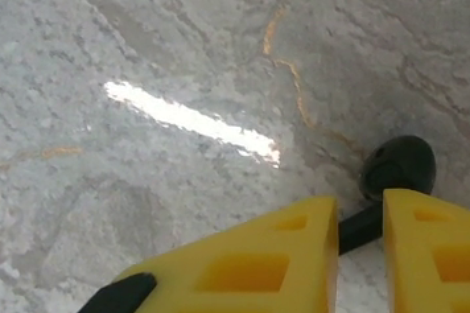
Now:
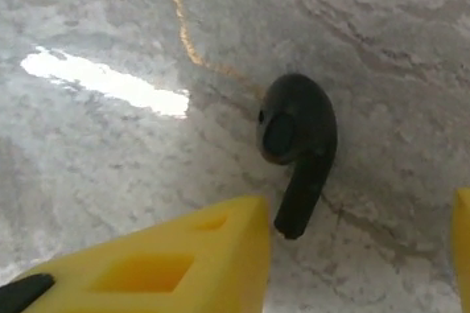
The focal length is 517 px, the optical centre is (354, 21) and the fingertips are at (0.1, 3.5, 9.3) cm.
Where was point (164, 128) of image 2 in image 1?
[279, 184]
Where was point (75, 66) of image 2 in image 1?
[207, 127]
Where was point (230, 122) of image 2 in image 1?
[337, 180]
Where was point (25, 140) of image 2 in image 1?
[161, 189]
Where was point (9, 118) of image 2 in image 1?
[150, 170]
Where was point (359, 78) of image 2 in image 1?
[455, 145]
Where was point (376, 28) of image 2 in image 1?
out of view
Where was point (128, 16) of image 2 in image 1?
[253, 85]
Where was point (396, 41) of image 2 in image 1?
out of view
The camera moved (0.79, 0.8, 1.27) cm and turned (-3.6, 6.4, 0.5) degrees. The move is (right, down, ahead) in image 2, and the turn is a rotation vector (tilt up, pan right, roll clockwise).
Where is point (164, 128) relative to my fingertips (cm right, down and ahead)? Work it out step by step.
In image 1: (279, 184)
Lens distortion: small
Without the rotation = (279, 184) rotated by (3.6, -6.4, -0.5) degrees = (222, 153)
Shift in x = 222 − 164 = 58 px
Pixels from centre = 222 − 354 = -132 px
Depth = (focal length × move right − pixels from centre × move ahead) ÷ shift = (517 × 0.79 − (-132) × 1.27) ÷ 58 = (408.43 − (-167.64)) ÷ 58 = 576.07 ÷ 58 = 9.9 cm
Right of the camera = (x − centre x) × depth ÷ focal length = (164 − 354) × 9.9 ÷ 517 = -3.6 cm
Down from the camera = (y − centre y) × depth ÷ focal length = (128 − 21) × 9.9 ÷ 517 = 2.0 cm
From the fingertips = (right, down, depth) − fingertips = (-3.6, 2.0, 9.9) − (0.1, 3.5, 9.3) = (-3.7, -1.5, 0.6) cm
If I closed now, would that point be between the fingertips? maybe
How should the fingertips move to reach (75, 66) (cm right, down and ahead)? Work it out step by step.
In image 1: (207, 127)
Lens distortion: small
Without the rotation = (207, 127) rotated by (3.6, -6.4, -0.5) degrees = (145, 99)
Shift in x = 145 − 75 = 70 px
Pixels from centre = 145 − 354 = -209 px
Depth = (focal length × move right − pixels from centre × move ahead) ÷ shift = (517 × 0.79 − (-209) × 1.27) ÷ 70 = (408.43 − (-265.43)) ÷ 70 = 673.86 ÷ 70 = 9.6 cm
Right of the camera = (x − centre x) × depth ÷ focal length = (75 − 354) × 9.6 ÷ 517 = -5.2 cm
Down from the camera = (y − centre y) × depth ÷ focal length = (66 − 21) × 9.6 ÷ 517 = 0.8 cm
From the fingertips = (right, down, depth) − fingertips = (-5.2, 0.8, 9.6) − (0.1, 3.5, 9.3) = (-5.3, -2.7, 0.3) cm
If I closed now, would that point be between the fingertips? no
